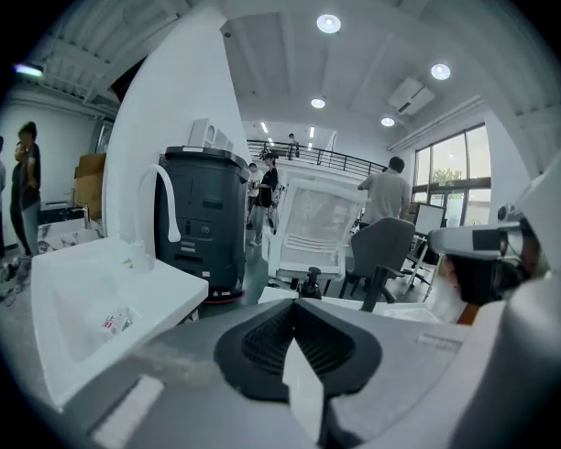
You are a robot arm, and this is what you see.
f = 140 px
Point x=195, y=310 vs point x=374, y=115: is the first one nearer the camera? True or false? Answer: True.
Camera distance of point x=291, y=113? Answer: 489 cm.
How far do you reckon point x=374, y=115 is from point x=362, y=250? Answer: 659 cm.
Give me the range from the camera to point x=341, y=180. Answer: 529 cm.
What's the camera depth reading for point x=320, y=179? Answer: 550 cm.
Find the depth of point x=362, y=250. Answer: 73 cm.
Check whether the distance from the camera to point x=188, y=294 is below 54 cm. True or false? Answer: True.
